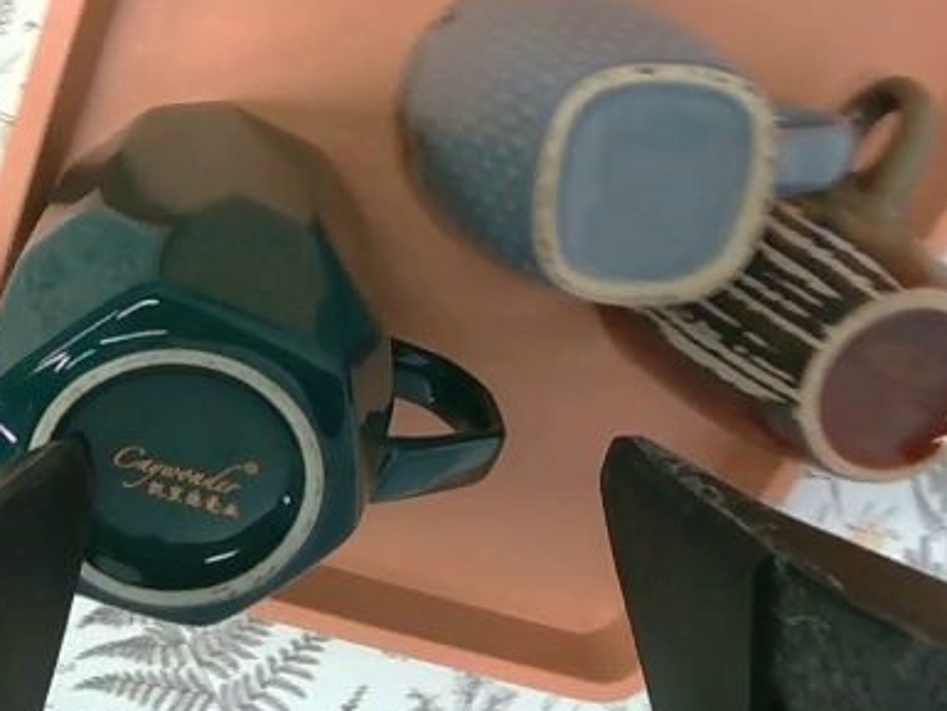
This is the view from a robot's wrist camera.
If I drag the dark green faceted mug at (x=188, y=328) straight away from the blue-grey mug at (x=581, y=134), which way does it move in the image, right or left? Left
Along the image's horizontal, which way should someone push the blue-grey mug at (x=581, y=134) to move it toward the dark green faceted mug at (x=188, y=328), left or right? Left
